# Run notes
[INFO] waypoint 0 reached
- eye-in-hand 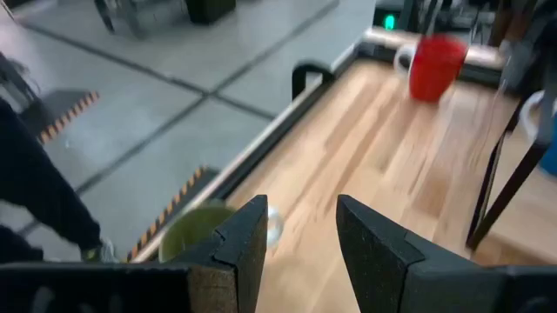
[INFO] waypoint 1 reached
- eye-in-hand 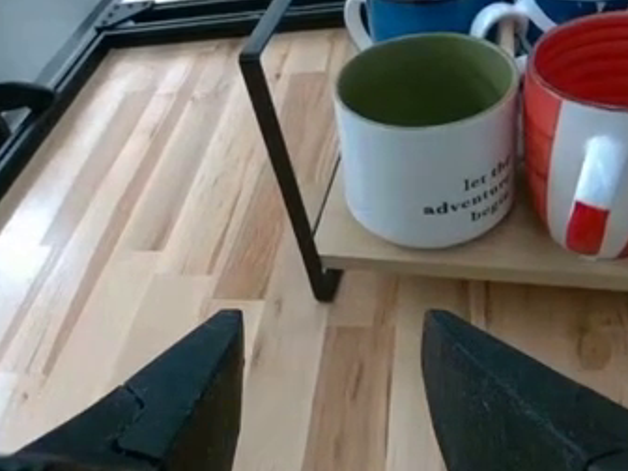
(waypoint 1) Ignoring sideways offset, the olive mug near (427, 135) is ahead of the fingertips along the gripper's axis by 8 inches.
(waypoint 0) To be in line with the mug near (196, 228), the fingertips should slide 4 inches to the left.
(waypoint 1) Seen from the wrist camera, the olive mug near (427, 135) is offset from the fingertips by 2 inches to the right.
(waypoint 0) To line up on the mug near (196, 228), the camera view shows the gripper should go down.
